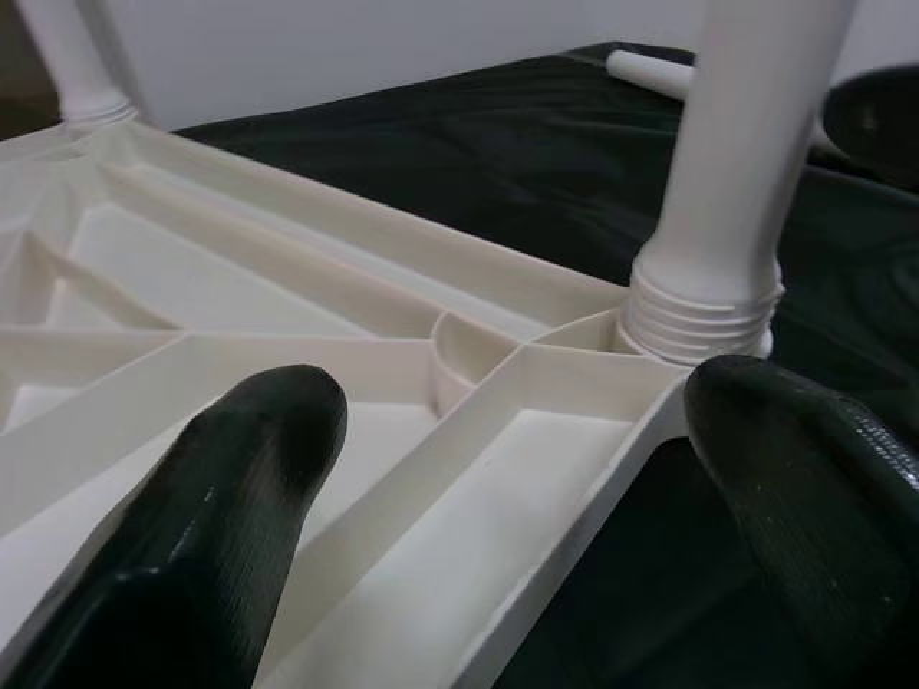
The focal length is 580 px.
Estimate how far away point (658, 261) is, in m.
0.198
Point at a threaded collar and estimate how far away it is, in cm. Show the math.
Pixel: (705, 310)
Endpoints: (622, 307), (768, 331)
Apparent span = √((768 - 622)² + (331 - 307)²) = 148 px
Actual span ≈ 5.0 cm
Depth = focal length · actual span / apparent span = 580 · 5.0 / 148 = 19.6 cm
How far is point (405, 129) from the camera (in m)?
0.493
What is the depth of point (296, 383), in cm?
9.1
